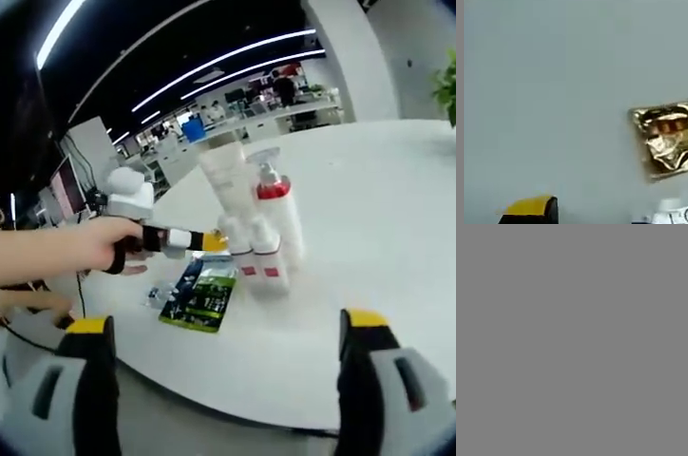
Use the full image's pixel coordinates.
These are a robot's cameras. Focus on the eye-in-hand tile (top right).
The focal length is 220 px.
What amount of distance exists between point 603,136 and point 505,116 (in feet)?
0.318

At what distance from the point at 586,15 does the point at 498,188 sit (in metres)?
0.245

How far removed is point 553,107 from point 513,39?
5.66 inches

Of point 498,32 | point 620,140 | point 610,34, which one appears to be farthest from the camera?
point 498,32

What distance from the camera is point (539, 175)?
161 mm

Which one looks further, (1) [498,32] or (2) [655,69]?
(1) [498,32]

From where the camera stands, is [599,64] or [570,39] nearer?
[599,64]

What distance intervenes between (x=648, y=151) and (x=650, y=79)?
0.077 m

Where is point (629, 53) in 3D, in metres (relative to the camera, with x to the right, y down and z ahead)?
(0.055, -0.063, 0.225)

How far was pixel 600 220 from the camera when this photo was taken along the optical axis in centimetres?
13.3

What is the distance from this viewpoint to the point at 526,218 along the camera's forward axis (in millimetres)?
93

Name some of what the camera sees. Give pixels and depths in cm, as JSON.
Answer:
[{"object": "gold foil sachet", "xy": [676, 138], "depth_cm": 15.4}]

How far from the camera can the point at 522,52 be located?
0.258 meters

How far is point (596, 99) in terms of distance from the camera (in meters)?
0.193

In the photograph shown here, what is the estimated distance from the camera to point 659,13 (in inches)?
10.72

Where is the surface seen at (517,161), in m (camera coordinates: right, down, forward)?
(-0.050, 0.039, 0.171)

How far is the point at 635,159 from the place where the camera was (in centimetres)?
15.3

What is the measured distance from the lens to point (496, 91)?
8.91 inches
